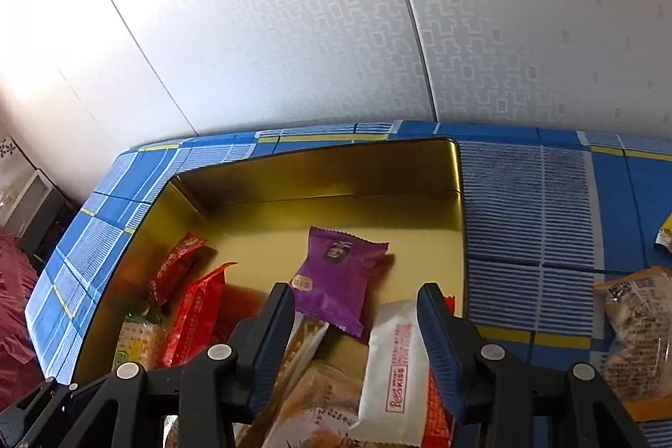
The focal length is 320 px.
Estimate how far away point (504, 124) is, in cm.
33.3
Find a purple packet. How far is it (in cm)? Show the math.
Pixel: (336, 278)
Edges: (297, 270), (368, 290)
Span in the image = √((368 - 297)² + (290 - 270)²) = 74 px
Real span ≈ 5.0 cm
Distance from the camera = focal length · real span / span in the image = 320 · 5.0 / 74 = 21.6 cm
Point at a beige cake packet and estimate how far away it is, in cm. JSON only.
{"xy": [321, 440], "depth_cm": 13.8}
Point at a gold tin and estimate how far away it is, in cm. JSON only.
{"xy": [362, 174], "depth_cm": 27.6}
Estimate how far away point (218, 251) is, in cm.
29.5
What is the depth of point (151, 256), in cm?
26.9
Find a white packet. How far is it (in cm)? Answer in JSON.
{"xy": [399, 372], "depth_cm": 15.0}
